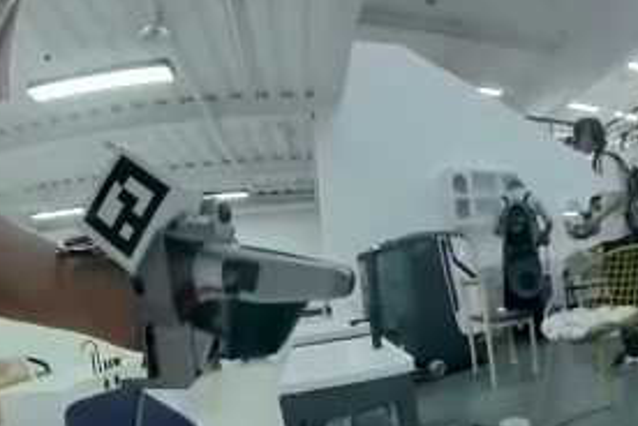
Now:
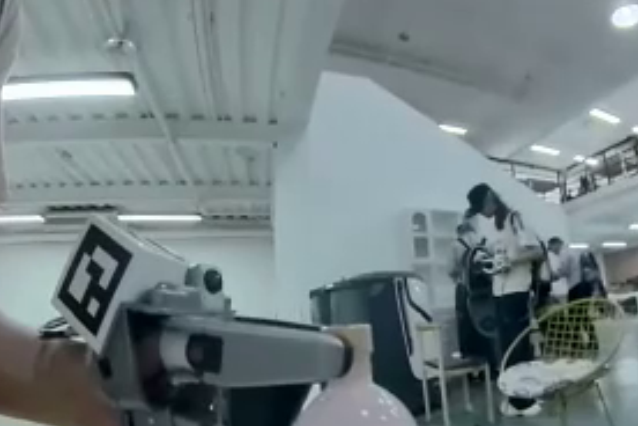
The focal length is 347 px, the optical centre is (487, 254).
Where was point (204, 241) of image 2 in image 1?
[252, 216]
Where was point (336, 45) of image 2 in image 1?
[365, 14]
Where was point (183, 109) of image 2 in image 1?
[221, 90]
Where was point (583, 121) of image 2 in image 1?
[622, 75]
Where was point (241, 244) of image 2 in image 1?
[288, 216]
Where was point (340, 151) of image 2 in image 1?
[378, 119]
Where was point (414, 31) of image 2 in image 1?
out of view
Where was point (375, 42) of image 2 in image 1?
[403, 10]
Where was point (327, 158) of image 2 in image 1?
[365, 127]
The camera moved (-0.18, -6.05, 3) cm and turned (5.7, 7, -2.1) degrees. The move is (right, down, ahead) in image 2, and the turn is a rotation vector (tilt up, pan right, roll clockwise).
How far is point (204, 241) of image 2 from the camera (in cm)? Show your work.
Match in image 1: (252, 216)
Lens distortion: too large to triangulate
Depth by eye: about 401.4 cm
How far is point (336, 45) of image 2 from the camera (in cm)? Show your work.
Match in image 1: (365, 14)
Lens distortion: too large to triangulate
Depth by eye: about 520.3 cm
